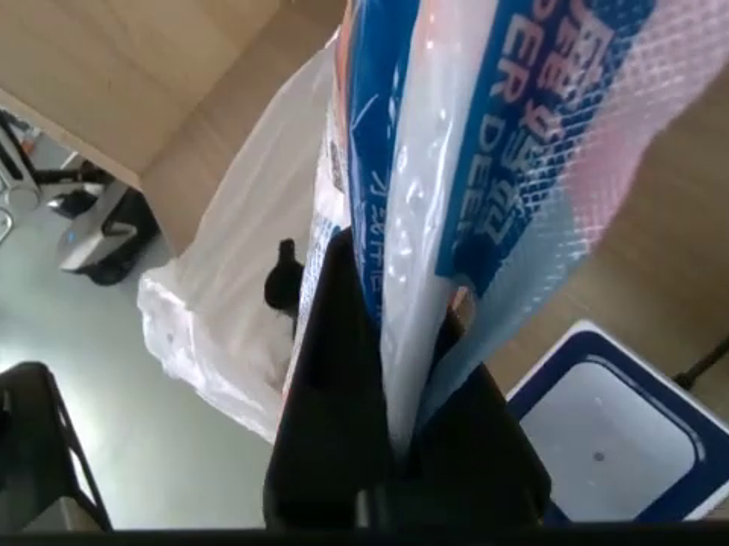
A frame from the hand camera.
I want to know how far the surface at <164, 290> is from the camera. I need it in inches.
Around 14.1 in.

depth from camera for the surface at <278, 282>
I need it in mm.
Around 336 mm.

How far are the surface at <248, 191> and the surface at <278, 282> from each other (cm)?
Around 10.6 cm.

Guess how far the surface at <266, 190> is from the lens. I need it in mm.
Around 404 mm.

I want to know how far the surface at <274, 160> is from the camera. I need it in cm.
Around 40.3 cm.

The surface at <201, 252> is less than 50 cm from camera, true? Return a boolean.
True

